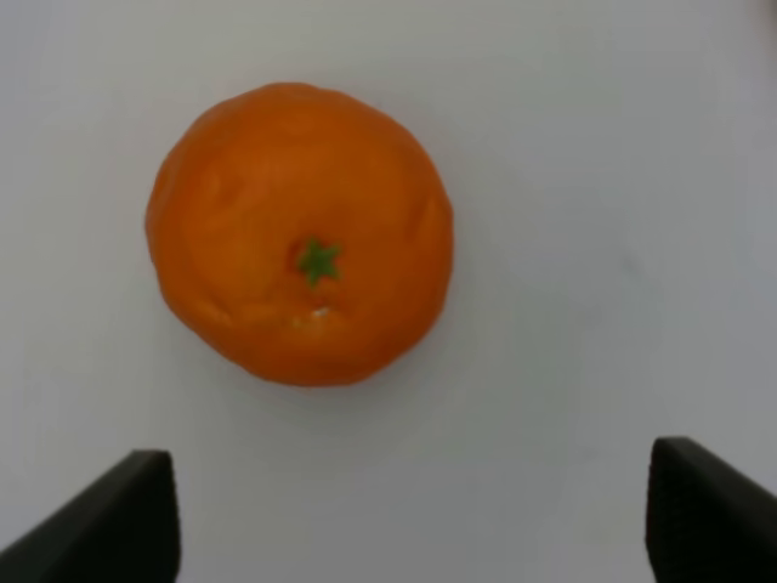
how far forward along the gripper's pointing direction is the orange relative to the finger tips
approximately 45 millimetres
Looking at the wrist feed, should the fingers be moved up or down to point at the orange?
up
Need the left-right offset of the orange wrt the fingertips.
left: 22 millimetres
